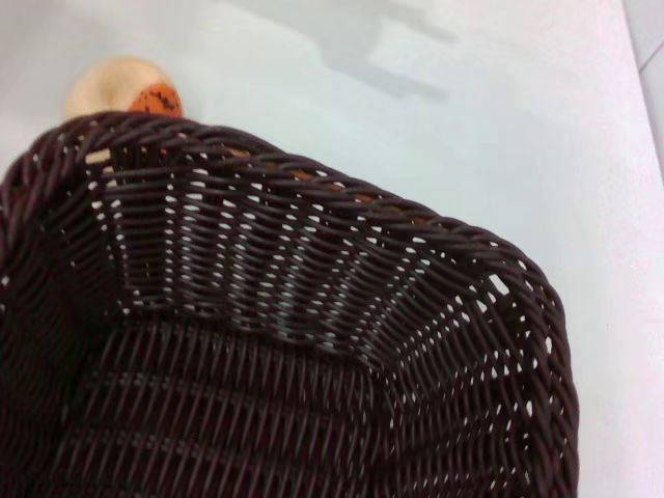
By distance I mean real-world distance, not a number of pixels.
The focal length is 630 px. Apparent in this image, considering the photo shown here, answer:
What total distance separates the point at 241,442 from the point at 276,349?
5.8 cm

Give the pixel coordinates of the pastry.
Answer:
(119,87)

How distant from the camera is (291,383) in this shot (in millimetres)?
370

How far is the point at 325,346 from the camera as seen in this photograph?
38.3cm

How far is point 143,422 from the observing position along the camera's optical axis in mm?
338

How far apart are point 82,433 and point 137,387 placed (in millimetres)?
35

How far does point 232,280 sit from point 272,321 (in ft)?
0.124

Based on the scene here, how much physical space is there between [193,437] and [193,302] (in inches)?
2.94

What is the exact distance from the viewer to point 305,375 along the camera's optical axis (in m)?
0.375

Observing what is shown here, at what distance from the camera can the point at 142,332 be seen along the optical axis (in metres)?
0.362

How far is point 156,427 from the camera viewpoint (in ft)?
1.108

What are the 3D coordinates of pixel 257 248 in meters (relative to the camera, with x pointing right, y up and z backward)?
(-0.043, 0.001, -0.329)

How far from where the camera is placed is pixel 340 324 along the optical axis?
1.214 ft

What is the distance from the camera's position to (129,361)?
1.160 ft

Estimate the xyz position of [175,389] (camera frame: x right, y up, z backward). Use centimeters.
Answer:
(-9.1, -7.8, -35.2)
